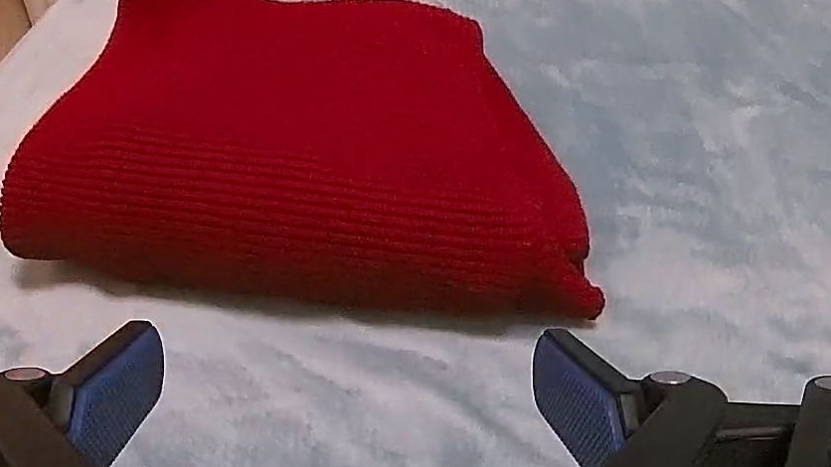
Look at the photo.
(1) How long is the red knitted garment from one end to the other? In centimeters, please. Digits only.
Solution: 30.6
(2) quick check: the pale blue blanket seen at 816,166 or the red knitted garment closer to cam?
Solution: red knitted garment
